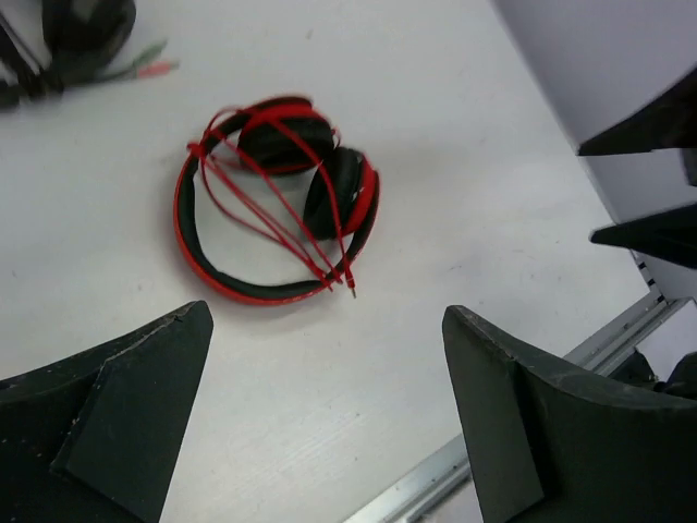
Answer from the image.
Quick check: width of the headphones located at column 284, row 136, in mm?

Roughly 173 mm.

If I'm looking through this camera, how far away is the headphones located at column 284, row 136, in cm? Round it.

I'd estimate 37 cm.

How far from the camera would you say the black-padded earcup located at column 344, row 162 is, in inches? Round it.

Roughly 15 in.

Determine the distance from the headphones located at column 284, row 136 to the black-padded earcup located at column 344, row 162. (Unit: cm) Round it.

approx 6 cm

